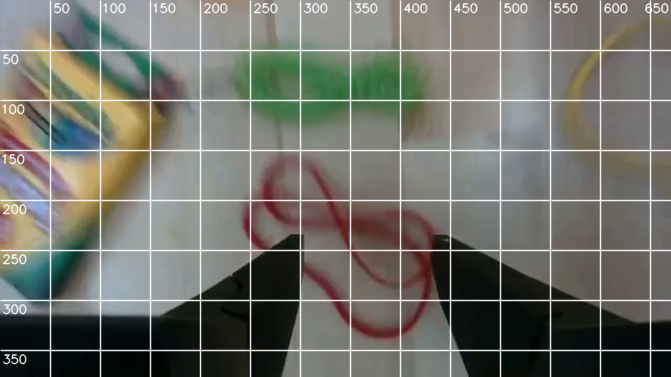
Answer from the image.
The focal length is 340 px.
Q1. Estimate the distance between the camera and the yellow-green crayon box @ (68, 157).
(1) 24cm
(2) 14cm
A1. (2) 14cm

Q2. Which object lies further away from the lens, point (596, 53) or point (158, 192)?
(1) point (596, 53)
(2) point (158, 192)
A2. (2) point (158, 192)

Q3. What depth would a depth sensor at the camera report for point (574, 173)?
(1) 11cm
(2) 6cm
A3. (1) 11cm

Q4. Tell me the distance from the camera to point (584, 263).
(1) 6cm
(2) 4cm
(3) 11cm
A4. (3) 11cm

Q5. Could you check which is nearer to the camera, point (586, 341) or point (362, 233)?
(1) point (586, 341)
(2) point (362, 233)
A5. (1) point (586, 341)

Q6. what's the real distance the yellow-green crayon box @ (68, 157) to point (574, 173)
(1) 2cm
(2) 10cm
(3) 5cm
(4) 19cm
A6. (4) 19cm

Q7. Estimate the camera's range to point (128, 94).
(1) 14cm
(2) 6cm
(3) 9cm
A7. (1) 14cm

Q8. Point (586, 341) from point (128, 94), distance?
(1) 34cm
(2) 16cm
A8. (2) 16cm

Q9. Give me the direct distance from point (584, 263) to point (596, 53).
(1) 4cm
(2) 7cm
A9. (2) 7cm

